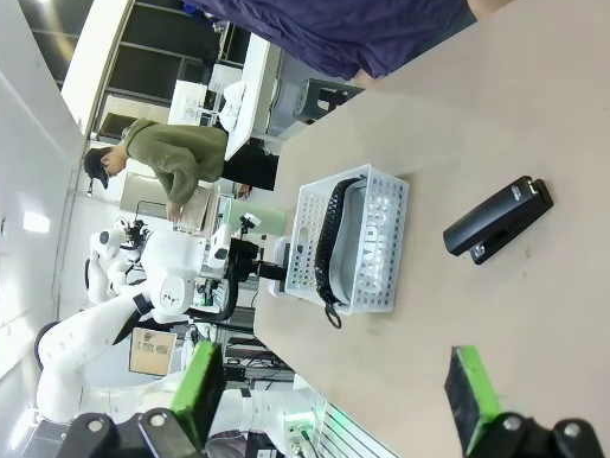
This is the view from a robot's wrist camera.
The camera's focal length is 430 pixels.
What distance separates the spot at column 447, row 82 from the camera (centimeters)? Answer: 60.9 cm or so.
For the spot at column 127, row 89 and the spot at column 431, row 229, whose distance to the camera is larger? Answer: the spot at column 127, row 89
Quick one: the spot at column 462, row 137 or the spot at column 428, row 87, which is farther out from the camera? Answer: I think the spot at column 428, row 87.
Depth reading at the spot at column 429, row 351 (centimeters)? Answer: The camera is 58.8 cm from the spot at column 429, row 351.
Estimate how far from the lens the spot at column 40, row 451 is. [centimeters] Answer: Approximately 374.6 cm.
